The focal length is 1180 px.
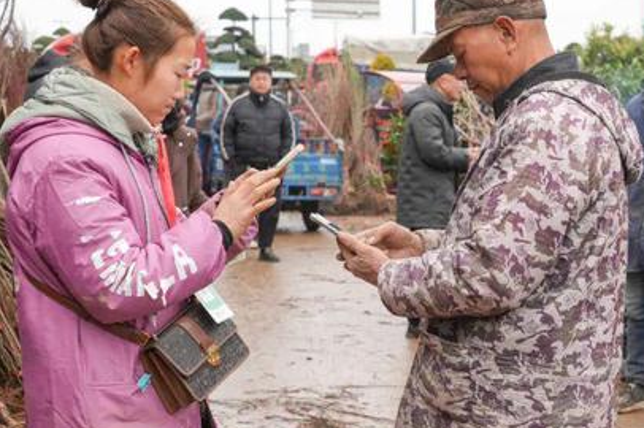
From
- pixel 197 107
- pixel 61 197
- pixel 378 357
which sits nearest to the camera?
pixel 61 197

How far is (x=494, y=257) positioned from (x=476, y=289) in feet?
0.24

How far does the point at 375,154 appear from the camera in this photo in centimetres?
1646

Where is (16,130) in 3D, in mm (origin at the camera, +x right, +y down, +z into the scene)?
(-632, -173, 2436)

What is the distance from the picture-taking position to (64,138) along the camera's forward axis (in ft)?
7.66

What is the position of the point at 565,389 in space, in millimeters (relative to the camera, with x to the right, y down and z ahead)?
(507, 365, 2464)

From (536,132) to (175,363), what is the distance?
34.2 inches

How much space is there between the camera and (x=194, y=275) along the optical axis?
7.72 ft

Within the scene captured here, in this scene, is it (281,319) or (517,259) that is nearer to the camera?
(517,259)

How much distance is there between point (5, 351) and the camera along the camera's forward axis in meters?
4.97

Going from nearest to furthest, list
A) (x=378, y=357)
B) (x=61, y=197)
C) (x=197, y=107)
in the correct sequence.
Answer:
1. (x=61, y=197)
2. (x=378, y=357)
3. (x=197, y=107)

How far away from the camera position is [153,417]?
7.88 ft

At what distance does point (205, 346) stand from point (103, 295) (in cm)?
30

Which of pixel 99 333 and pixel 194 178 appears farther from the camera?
pixel 194 178

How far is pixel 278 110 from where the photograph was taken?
430 inches

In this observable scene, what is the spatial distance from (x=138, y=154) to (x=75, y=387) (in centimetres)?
51

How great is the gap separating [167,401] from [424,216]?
5355 mm

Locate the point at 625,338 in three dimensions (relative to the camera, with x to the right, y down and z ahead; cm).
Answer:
(158, 65, 614)

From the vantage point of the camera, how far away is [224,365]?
252 cm

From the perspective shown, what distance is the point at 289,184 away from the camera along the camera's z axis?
13416 mm

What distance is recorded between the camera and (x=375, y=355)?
7225 mm

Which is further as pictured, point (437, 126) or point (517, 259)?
point (437, 126)

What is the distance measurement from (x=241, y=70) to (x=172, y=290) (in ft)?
54.0
